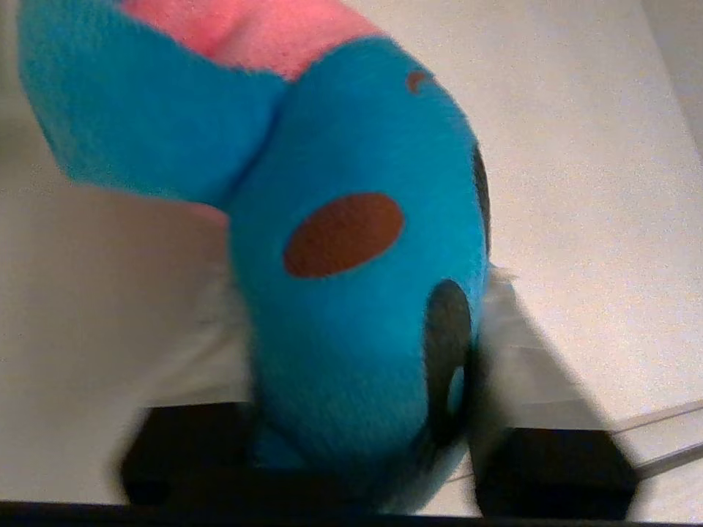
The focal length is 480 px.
The estimated distance from the surface at (127, 379) to the surface at (660, 22) is 22 in.
The camera sees the surface at (11, 233) at a depth of 7 in.
Depth comparison of the surface at (127, 379) and the surface at (668, 232): the farther is the surface at (668, 232).
